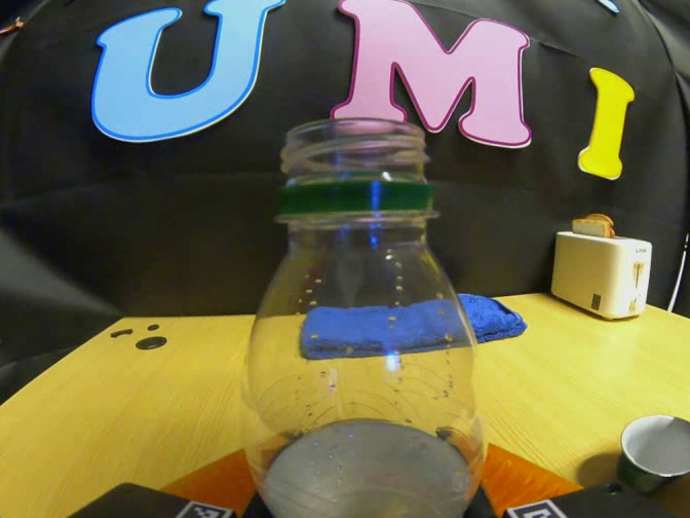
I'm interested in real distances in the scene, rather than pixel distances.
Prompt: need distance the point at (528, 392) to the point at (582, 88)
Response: approximately 67.3 cm

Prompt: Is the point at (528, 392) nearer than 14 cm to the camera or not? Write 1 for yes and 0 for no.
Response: 0

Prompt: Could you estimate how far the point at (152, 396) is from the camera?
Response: approximately 30.7 cm

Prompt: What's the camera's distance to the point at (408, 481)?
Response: approximately 6.2 cm

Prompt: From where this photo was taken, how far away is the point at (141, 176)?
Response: approximately 44.8 cm

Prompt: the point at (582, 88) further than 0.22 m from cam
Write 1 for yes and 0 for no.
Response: 1

